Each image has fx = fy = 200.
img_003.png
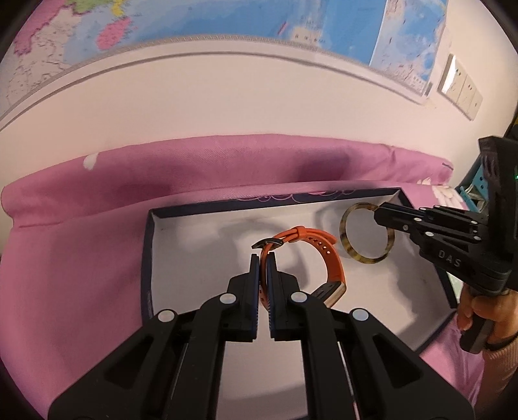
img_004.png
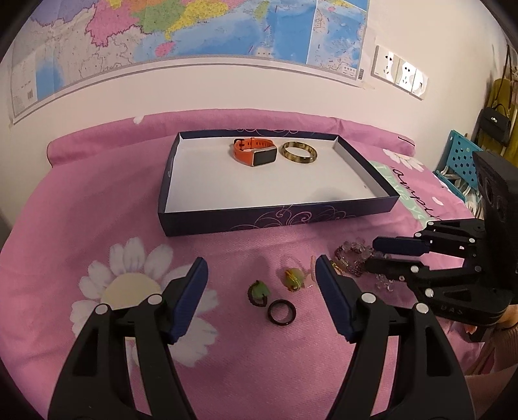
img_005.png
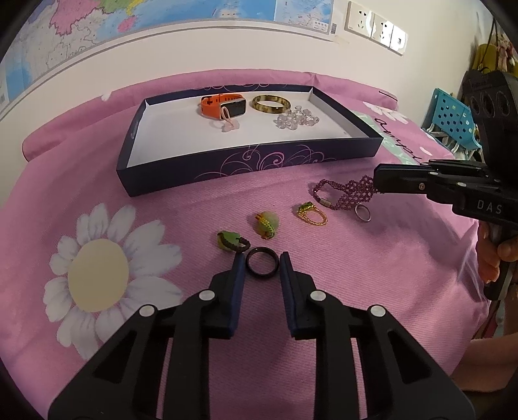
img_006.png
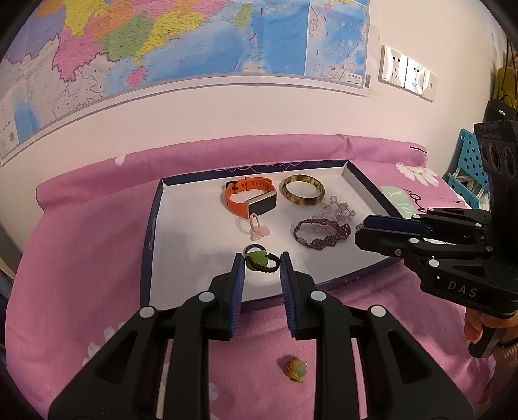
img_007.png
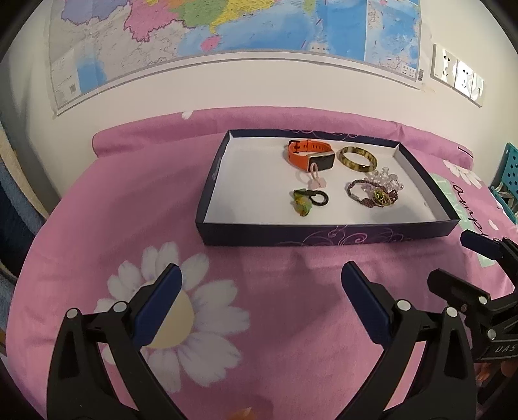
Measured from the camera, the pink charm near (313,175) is 22.9 cm away.
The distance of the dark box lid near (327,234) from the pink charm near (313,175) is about 9.2 cm.
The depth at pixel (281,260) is 16.5 cm.
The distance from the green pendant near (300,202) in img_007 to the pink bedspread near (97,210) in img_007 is 26.7 cm.
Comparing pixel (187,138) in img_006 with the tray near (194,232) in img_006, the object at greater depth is pixel (187,138) in img_006.
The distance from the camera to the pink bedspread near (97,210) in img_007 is 20.7 cm.
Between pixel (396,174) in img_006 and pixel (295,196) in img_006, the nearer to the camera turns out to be pixel (295,196) in img_006.
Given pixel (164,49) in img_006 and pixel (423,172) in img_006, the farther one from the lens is pixel (423,172) in img_006.
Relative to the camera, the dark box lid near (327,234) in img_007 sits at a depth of 16.0 cm.
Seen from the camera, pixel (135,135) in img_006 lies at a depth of 27.7 cm.
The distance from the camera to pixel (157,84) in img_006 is 23.6 cm.
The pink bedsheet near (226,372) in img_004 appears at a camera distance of 10.1 cm.
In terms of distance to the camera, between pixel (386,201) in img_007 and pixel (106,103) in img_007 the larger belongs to pixel (106,103) in img_007.
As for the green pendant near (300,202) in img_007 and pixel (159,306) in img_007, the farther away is the green pendant near (300,202) in img_007.
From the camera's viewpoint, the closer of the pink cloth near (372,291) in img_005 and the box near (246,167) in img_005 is the pink cloth.
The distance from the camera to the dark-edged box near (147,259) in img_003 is 13.2 cm.
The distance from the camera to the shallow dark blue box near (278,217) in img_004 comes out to 19.5 cm.
